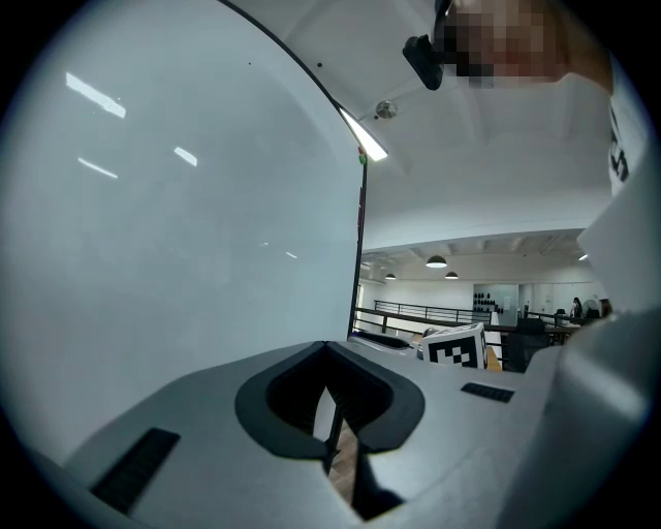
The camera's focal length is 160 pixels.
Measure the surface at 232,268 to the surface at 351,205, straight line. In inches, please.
Estimated: 11.8 in.
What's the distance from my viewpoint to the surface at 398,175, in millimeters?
It's about 2717 mm away.
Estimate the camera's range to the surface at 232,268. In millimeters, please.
Around 145 mm.
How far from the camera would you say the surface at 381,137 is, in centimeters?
It's 211.1 cm away.
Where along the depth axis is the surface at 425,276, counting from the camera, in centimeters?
498.5 cm, roughly.
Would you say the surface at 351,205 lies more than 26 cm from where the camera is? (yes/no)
yes
